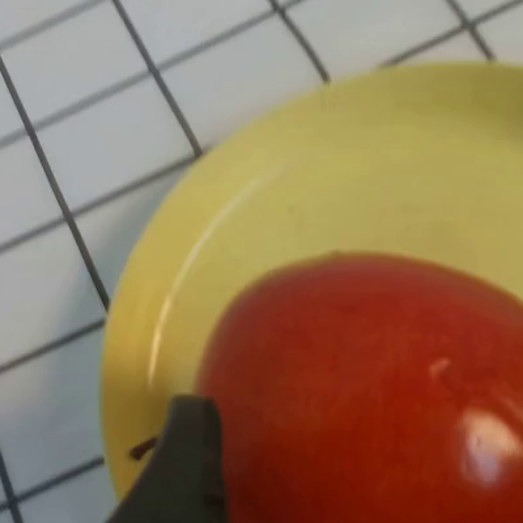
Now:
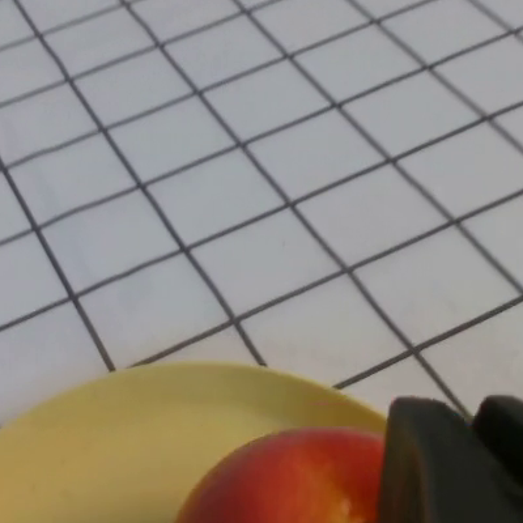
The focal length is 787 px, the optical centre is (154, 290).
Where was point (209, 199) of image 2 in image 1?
out of view
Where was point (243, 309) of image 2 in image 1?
[478, 10]
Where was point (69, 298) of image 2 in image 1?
[275, 11]
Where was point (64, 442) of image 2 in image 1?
[288, 156]
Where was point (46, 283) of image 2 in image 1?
out of view
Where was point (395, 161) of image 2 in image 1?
out of view
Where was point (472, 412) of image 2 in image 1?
on the gripper
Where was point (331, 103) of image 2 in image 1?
out of view
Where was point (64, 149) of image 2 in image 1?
out of view
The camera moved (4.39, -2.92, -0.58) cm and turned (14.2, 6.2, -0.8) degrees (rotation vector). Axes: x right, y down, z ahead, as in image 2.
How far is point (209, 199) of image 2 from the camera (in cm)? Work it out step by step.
In image 1: out of view, so can't triangulate
Depth: about 31.9 cm
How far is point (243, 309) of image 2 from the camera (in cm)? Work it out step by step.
In image 1: (478, 10)
Lens distortion: small
With the camera's turn undone = (478, 10) rotated by (-14.2, -6.2, 0.8) degrees = (370, 226)
Shift in x = 370 - 243 = 127 px
Pixels from centre = 370 - 154 = 216 px
Depth = (focal length * move right - pixels from centre * move ahead) / shift = (787 * 4.39 - 216 * (-0.58)) / 127 = (3454.93 - (-125.28)) / 127 = 3580.21 / 127 = 28.2 cm
